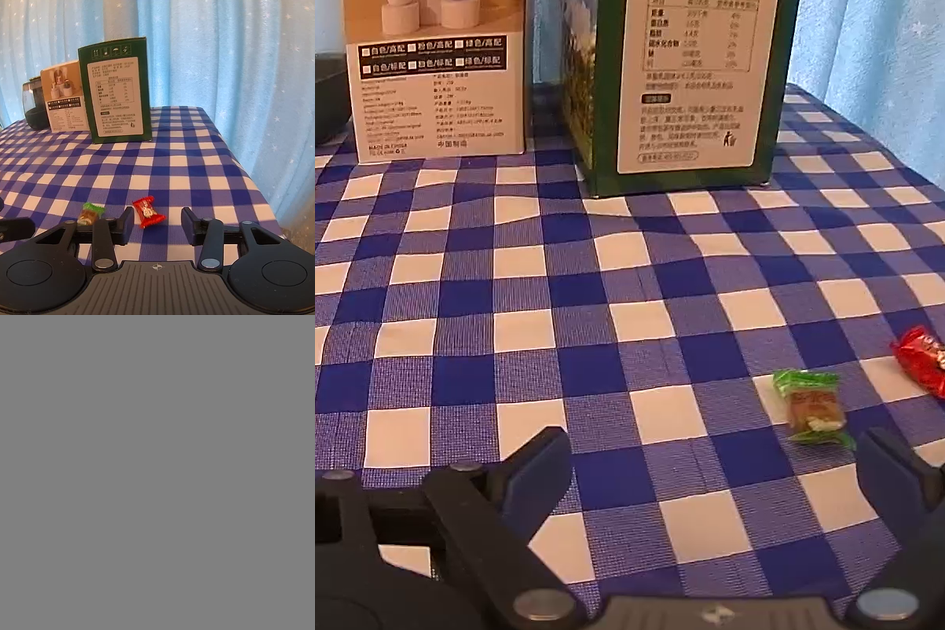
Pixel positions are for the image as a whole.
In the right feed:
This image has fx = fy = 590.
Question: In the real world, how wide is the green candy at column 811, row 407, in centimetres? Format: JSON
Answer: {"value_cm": 2.4}

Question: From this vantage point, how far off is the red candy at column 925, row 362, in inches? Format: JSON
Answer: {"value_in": 10.5}

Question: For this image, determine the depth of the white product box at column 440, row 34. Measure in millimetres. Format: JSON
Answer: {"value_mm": 341}

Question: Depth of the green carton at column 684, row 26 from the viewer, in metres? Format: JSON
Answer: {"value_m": 0.317}

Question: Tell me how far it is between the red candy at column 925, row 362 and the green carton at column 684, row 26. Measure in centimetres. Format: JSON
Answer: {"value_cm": 22.8}

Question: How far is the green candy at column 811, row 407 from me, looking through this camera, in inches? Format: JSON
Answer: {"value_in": 9.3}

